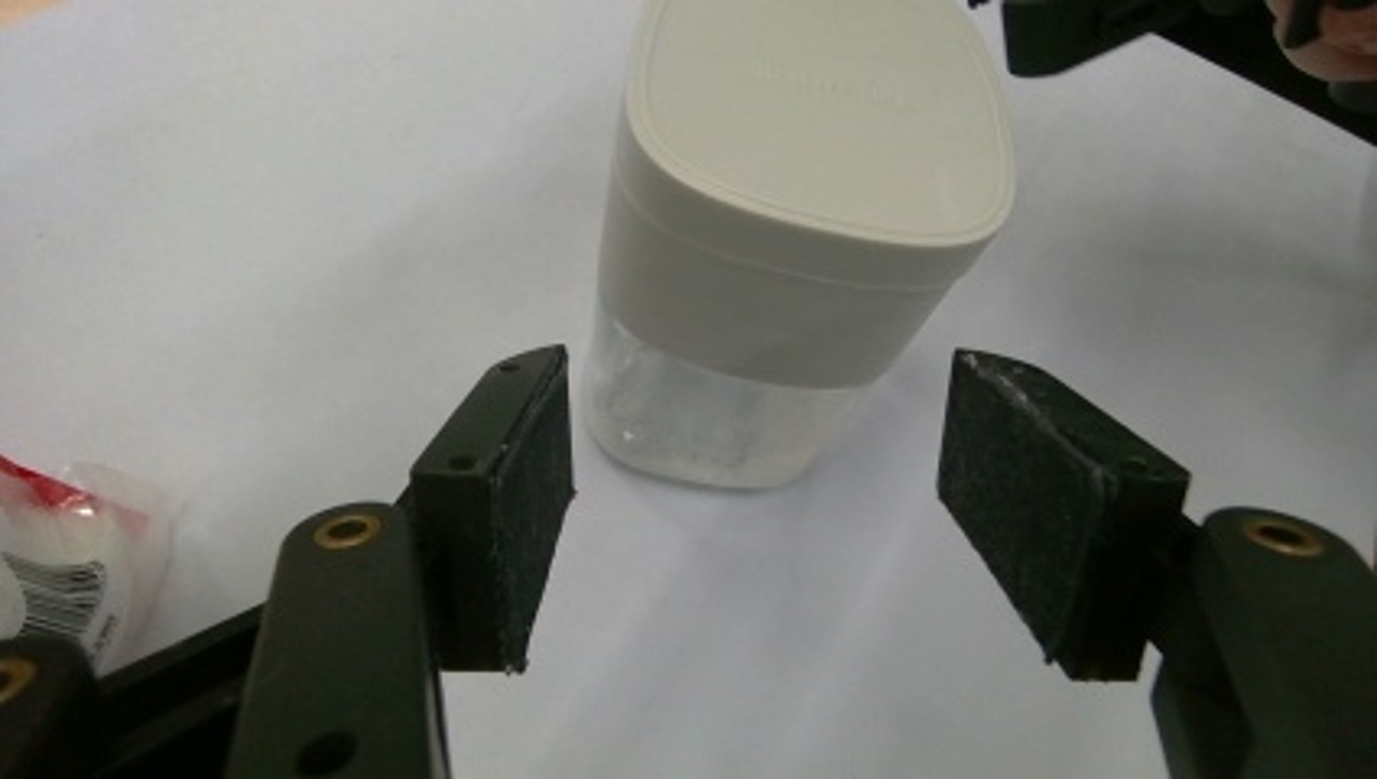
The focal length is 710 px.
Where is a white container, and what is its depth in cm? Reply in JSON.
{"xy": [810, 202], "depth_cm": 13.3}
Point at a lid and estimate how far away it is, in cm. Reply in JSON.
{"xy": [820, 154], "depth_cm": 13.8}
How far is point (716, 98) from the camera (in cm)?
14.1
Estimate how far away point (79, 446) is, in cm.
18.6
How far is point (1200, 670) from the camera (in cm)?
6.5
